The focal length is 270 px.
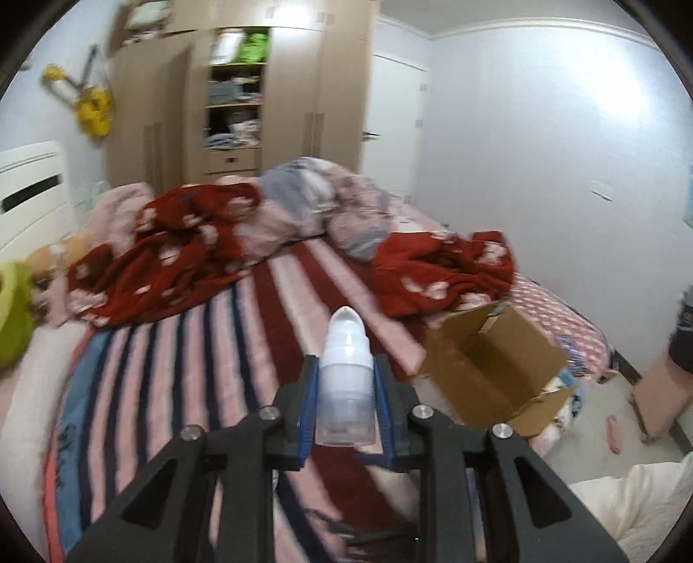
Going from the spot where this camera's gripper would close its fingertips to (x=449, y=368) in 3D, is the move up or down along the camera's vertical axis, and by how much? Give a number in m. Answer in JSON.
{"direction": "down", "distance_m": 0.053}

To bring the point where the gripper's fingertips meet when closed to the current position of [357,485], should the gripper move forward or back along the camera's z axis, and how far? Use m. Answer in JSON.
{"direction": "forward", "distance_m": 0.163}

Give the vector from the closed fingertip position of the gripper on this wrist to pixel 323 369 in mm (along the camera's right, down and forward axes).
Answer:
(-10, -1, -16)

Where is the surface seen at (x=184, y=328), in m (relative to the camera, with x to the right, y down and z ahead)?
(-0.371, 0.082, 0.526)

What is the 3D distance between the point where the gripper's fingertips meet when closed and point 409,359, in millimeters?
398

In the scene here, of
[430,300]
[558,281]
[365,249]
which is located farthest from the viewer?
[558,281]

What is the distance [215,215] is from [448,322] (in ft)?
2.173

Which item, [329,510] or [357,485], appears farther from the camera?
[357,485]

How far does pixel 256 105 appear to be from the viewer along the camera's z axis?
158.3 cm

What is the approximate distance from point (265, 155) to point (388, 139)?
1532mm

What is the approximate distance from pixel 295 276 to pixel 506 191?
2155mm

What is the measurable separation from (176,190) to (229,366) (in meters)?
0.587

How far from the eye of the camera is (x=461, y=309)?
64.8cm

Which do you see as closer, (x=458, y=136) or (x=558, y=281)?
(x=558, y=281)

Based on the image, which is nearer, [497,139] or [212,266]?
[212,266]

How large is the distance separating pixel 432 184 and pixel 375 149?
0.774m

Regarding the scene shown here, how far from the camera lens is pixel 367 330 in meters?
0.568

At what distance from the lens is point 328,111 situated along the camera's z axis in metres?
1.764

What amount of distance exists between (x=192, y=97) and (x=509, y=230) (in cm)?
266.1

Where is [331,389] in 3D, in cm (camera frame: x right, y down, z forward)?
(-0.6, 4.1, 10.7)

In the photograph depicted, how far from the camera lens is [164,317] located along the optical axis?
544 millimetres

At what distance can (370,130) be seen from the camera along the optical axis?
2476mm

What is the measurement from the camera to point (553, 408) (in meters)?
0.228

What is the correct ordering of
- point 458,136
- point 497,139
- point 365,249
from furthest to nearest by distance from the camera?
point 458,136 → point 497,139 → point 365,249

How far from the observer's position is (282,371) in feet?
1.491

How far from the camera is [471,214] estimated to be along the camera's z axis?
2388mm

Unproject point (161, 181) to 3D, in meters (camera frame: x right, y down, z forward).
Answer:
(-1.403, -0.853, 1.527)
